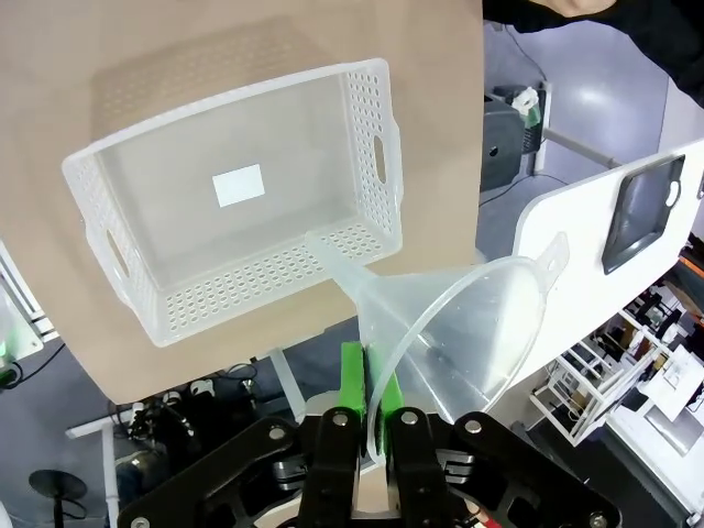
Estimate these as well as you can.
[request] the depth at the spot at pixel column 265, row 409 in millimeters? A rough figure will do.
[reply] 1672 millimeters.
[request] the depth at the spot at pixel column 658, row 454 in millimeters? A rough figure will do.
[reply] 3343 millimeters.
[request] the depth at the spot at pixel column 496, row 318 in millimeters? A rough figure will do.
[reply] 162 millimeters.
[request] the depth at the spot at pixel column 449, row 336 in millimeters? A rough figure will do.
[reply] 174 millimeters.
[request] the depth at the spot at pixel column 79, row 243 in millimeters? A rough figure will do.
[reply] 346 millimeters.
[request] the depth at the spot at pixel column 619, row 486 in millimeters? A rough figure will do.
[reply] 3308 millimeters.
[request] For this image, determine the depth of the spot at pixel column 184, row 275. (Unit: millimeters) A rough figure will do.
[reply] 422 millimeters.
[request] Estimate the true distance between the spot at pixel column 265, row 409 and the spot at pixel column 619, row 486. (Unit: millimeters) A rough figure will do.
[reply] 4175 millimeters.
